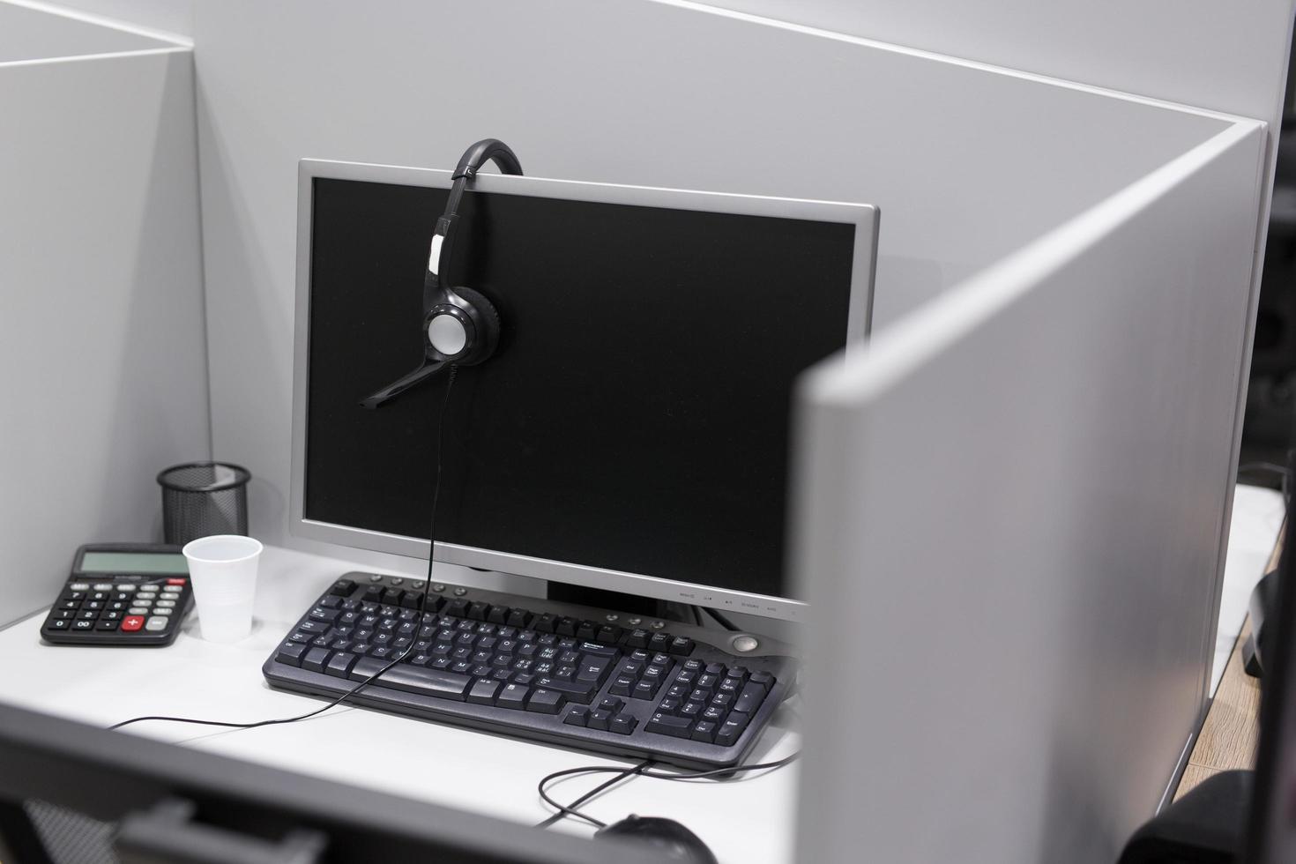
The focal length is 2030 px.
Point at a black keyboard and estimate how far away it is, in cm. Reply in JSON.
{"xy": [540, 670], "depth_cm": 155.5}
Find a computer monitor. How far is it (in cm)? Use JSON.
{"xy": [572, 377], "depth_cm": 159.6}
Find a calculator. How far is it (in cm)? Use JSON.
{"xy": [122, 596], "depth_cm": 169.6}
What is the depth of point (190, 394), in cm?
186.5
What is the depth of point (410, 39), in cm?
171.4
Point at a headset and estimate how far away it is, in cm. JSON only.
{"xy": [457, 305], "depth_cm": 157.9}
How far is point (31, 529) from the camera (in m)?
1.699
